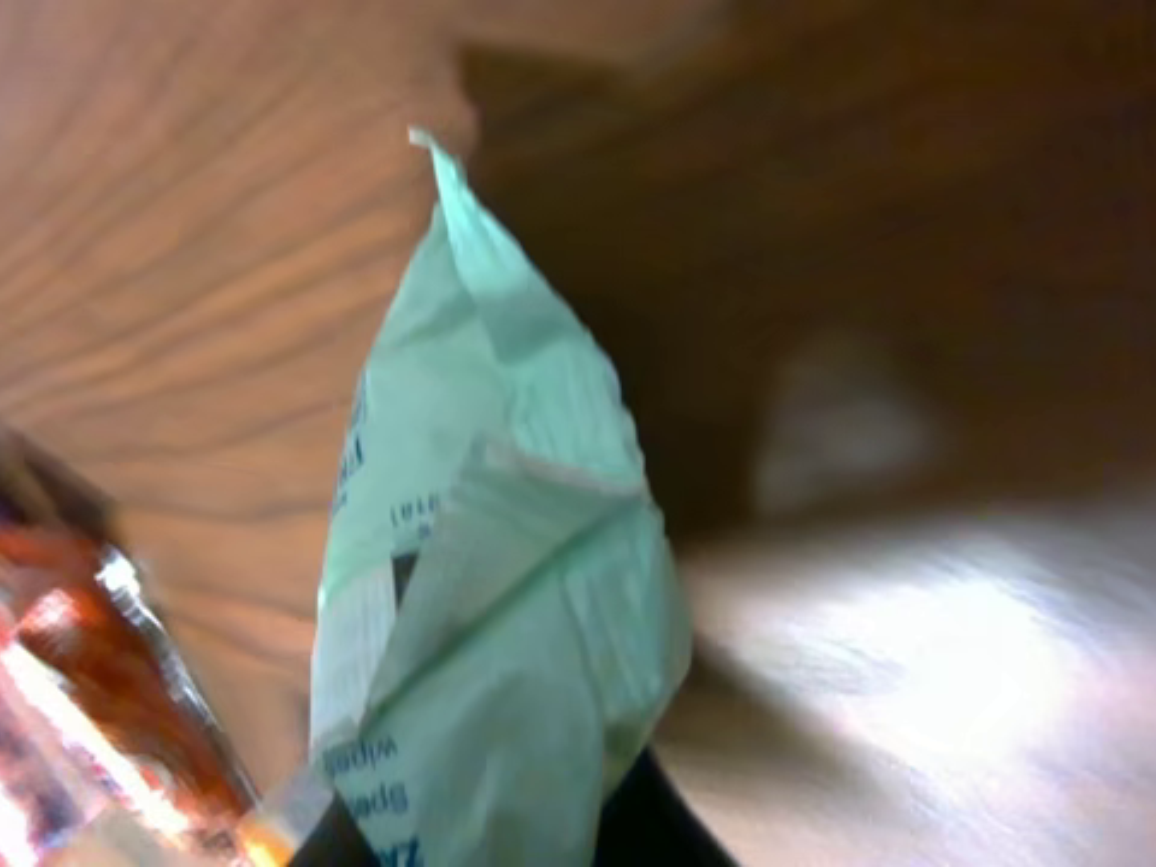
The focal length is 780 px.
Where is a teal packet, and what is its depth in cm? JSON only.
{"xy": [499, 665], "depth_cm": 6.2}
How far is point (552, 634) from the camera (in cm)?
6.4
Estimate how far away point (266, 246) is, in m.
0.11
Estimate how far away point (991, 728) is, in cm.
8.4
